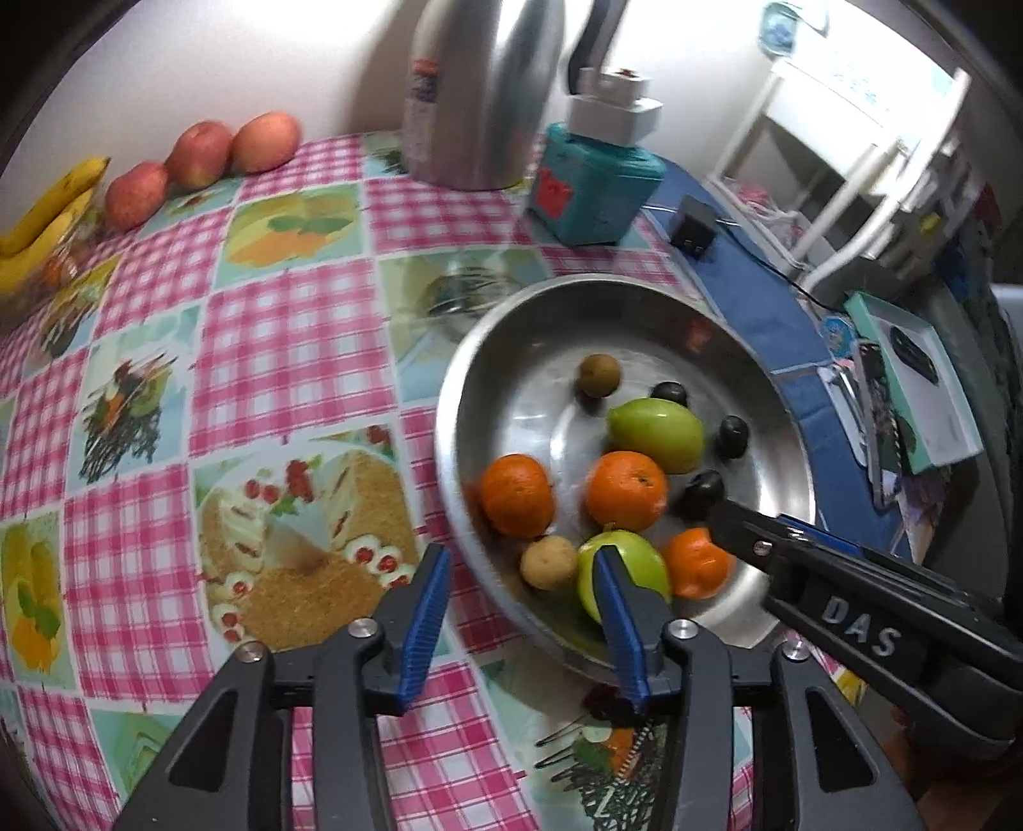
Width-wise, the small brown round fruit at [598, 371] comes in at 2.4 cm.
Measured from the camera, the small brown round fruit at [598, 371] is 20.7 cm away.
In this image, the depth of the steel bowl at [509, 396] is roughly 20.6 cm.
